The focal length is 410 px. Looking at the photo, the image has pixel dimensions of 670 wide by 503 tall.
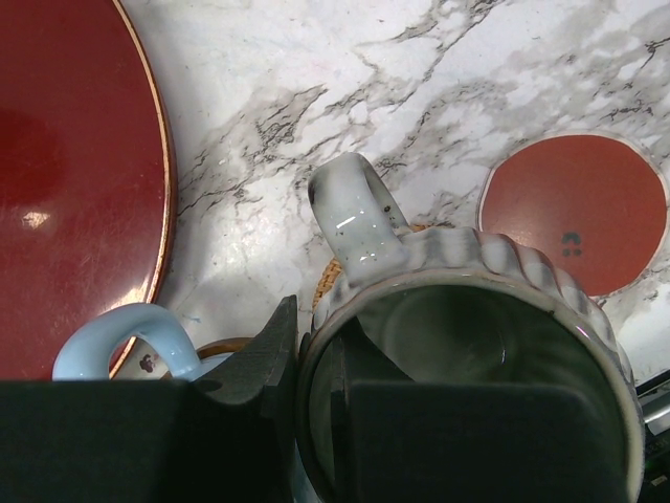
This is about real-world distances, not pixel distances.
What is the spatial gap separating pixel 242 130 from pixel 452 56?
10.9 centimetres

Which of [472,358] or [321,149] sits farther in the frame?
[321,149]

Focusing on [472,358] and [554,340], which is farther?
[472,358]

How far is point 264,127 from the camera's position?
205mm

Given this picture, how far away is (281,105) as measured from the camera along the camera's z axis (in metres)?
0.203

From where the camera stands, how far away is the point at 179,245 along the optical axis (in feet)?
0.698

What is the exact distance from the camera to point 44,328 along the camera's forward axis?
21.9cm

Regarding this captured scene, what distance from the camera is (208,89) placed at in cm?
20.5

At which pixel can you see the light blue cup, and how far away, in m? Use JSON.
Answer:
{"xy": [120, 335], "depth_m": 0.154}

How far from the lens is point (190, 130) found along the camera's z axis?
0.680ft

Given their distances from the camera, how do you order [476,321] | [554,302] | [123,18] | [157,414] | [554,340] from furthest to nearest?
[123,18], [476,321], [554,340], [554,302], [157,414]

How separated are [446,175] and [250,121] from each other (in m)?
0.101

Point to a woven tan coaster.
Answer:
(327, 278)

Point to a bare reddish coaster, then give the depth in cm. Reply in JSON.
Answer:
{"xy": [576, 210], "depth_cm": 19.7}

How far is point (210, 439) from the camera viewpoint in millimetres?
49

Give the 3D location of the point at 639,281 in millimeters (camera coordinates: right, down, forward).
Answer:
(147, 12, 198)

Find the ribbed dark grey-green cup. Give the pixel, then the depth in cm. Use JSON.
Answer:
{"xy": [471, 314], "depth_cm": 14.6}

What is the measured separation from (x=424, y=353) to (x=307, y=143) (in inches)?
4.57

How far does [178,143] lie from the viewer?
0.208m

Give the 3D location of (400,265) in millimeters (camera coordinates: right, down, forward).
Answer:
(16, 2, 108)

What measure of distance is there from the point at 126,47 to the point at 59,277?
12.3cm
